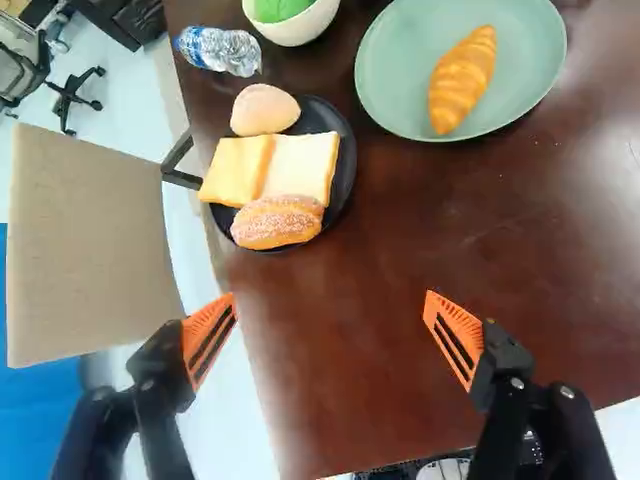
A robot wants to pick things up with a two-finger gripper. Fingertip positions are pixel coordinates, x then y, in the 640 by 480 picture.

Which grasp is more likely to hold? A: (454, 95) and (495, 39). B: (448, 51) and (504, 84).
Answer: B

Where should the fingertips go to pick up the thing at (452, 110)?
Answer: [[429, 70], [493, 95]]

